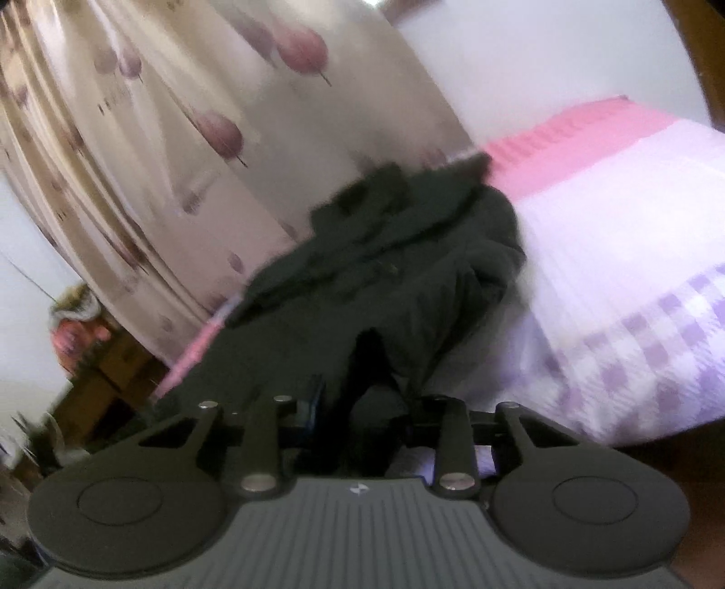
<question>What is the distance between the camera and the spot at [121, 254] (cm)? Roughly is fine.</question>
<answer>94</answer>
<question>What is the distance between the camera and the spot at [506, 228] (cm)? Roughly is fine.</question>
<answer>29</answer>
<question>What is the distance between the camera and the spot at [247, 176] (cm)? Roughly is fine.</question>
<answer>72</answer>
<question>What is the distance between the camera and the spot at [156, 315] (cm)? Roughly is fine.</question>
<answer>122</answer>
<question>What is the distance between the camera and the spot at [427, 156] (cm)? Roughly is fine.</question>
<answer>64</answer>
